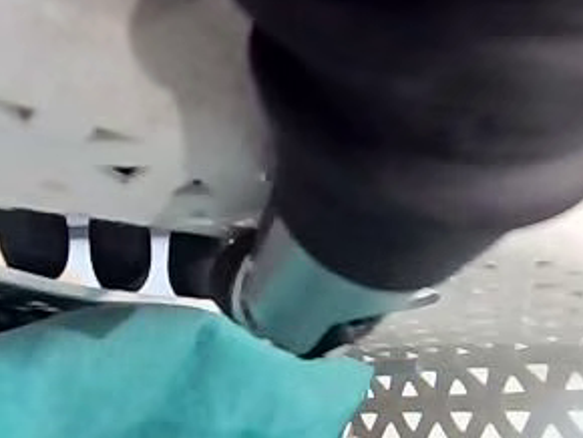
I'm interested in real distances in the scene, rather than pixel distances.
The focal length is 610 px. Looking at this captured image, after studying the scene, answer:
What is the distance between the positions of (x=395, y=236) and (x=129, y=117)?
0.124 feet

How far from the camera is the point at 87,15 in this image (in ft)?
0.20

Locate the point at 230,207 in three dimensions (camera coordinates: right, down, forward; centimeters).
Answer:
(-1.0, -0.2, 9.7)

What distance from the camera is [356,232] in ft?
0.27

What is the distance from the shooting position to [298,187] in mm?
80

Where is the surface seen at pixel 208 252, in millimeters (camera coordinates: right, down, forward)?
(-16, 6, 112)

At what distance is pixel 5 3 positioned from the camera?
5.6 centimetres

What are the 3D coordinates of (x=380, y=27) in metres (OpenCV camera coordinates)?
(0.008, -0.018, 0.059)

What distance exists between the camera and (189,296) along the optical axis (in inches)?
4.67

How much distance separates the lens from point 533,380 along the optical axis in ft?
0.74

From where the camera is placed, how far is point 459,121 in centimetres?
6.8

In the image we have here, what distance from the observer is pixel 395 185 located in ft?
0.24

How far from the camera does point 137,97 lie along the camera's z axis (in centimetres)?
7.3

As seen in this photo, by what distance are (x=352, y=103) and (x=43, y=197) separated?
0.168 ft

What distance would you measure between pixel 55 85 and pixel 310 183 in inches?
1.33

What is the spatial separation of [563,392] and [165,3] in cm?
20.7

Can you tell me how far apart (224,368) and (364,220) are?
0.222ft
